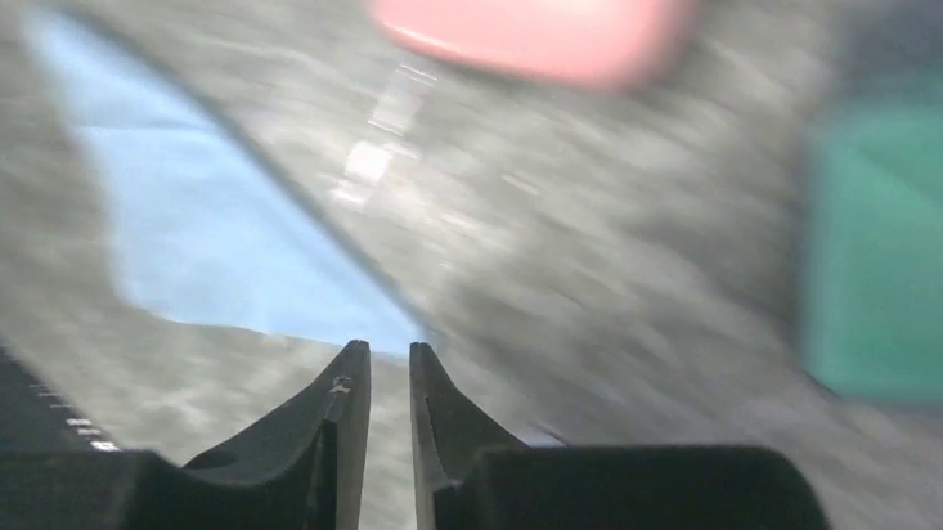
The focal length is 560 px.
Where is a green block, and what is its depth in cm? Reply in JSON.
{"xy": [872, 270], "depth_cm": 12.5}
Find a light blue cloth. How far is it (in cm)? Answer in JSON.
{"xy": [228, 260], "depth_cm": 20.5}
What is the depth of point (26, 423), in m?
0.283
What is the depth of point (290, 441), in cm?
8.2
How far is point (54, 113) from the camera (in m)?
0.220
